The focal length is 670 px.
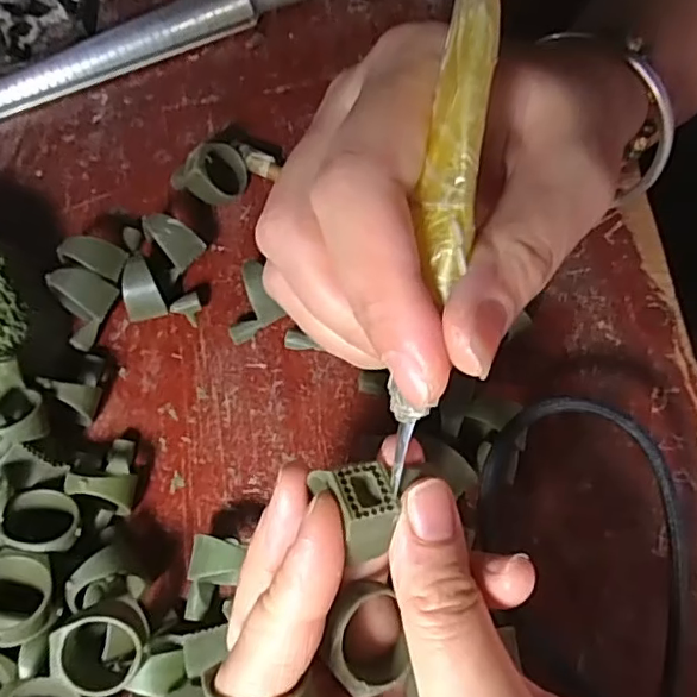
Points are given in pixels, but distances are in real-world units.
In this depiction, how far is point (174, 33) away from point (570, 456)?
268 millimetres

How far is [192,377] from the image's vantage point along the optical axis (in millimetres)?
276

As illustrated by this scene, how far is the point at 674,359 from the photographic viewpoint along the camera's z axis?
0.867 ft

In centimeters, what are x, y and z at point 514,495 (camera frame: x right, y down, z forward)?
(6.2, 5.5, 24.6)

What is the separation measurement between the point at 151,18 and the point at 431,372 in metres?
0.276

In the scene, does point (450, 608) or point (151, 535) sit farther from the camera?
point (151, 535)

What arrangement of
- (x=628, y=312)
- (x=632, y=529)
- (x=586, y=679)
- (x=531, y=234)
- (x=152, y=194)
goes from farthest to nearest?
(x=152, y=194)
(x=628, y=312)
(x=632, y=529)
(x=586, y=679)
(x=531, y=234)

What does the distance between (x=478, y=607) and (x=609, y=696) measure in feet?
0.327

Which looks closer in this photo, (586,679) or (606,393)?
(586,679)

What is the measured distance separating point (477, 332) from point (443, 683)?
0.075 meters

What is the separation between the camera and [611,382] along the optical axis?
262mm

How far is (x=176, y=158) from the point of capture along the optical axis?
0.320 meters

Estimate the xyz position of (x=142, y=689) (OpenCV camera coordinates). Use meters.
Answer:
(-0.064, 0.106, 0.208)

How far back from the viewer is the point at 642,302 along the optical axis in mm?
275

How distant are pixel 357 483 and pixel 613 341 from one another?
0.156 metres

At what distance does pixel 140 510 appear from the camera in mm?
255

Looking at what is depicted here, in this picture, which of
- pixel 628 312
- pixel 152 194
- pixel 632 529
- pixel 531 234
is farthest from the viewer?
pixel 152 194

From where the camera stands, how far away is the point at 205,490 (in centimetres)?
25.7

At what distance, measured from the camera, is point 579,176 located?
158mm

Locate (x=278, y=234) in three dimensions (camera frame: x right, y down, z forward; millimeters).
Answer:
(-16, -26, 156)

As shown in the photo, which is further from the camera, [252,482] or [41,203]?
[41,203]

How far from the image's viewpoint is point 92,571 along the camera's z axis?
22.0 centimetres

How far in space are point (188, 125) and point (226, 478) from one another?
0.574 feet
